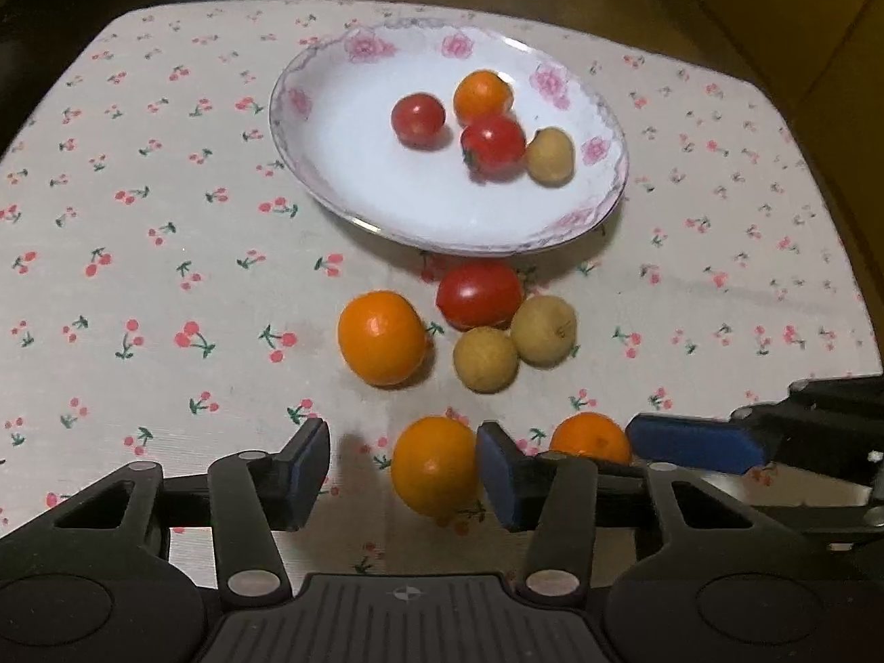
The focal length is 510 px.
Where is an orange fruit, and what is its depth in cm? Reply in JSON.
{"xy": [383, 340], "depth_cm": 18.5}
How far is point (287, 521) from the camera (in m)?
0.103
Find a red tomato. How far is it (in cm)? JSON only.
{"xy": [481, 292], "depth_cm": 20.4}
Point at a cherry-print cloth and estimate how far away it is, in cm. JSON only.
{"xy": [142, 289], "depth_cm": 20.9}
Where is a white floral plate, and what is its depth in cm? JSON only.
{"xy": [338, 90], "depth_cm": 26.6}
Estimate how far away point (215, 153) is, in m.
0.252
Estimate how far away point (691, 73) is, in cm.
34.2
